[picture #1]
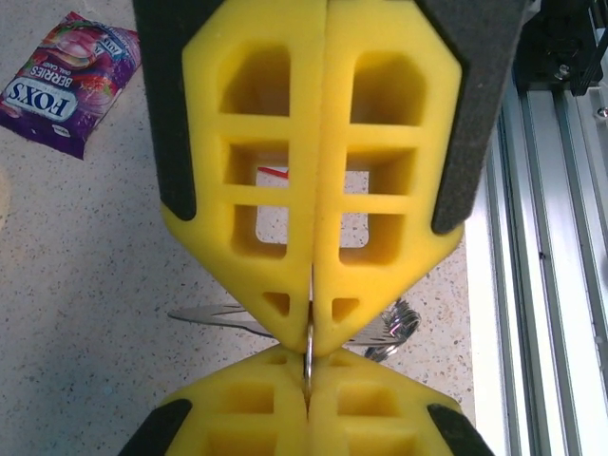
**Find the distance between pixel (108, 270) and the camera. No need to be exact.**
33cm, roughly.

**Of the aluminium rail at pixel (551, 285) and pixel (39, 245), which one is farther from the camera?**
Pixel (39, 245) lies farther out.

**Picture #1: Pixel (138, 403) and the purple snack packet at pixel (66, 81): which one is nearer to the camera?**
Pixel (138, 403) is closer to the camera.

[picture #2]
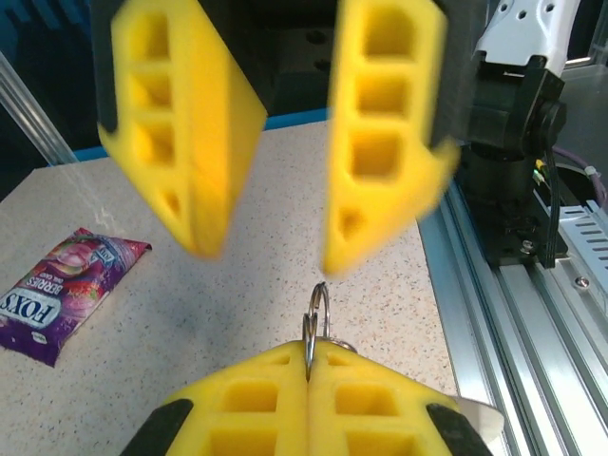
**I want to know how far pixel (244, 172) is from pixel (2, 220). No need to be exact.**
About 69cm.

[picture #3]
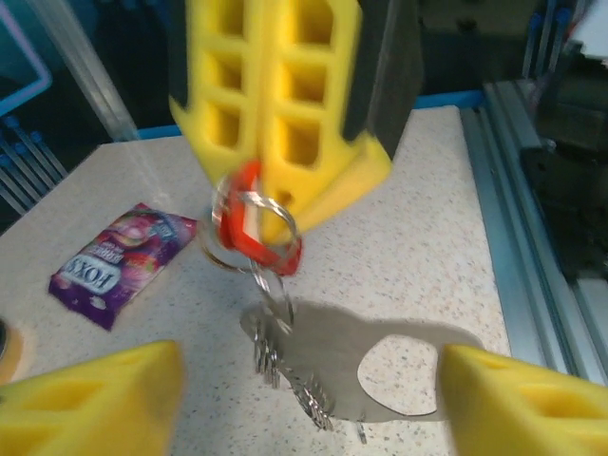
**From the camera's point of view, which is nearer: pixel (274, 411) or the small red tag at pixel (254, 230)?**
the small red tag at pixel (254, 230)

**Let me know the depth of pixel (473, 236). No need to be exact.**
Estimated at 37cm.

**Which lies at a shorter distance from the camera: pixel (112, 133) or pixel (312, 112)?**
That would be pixel (312, 112).

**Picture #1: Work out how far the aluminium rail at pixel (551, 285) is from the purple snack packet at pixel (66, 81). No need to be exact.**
Approximately 50cm.

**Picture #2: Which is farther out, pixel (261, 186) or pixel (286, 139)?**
Probably pixel (286, 139).

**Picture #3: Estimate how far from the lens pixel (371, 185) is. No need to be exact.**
That's 9cm.

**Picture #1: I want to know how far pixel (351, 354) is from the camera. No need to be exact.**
The depth is 8cm.

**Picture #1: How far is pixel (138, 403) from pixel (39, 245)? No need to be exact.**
My estimate is 19cm.

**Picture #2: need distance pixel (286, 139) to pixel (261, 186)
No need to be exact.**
Close to 13cm.

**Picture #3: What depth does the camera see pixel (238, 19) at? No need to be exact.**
Roughly 8cm from the viewpoint.

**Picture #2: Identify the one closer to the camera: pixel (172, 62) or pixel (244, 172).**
Pixel (172, 62), it seems.

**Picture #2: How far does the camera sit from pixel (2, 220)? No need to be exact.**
61cm or so.

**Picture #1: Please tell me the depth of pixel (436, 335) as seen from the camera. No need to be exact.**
The depth is 28cm.

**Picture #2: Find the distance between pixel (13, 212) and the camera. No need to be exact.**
It's 62cm away.

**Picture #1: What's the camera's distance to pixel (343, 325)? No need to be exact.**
Depth: 7cm.

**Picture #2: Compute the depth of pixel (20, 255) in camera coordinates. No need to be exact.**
53cm or so.

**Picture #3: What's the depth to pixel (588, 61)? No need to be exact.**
28cm from the camera.

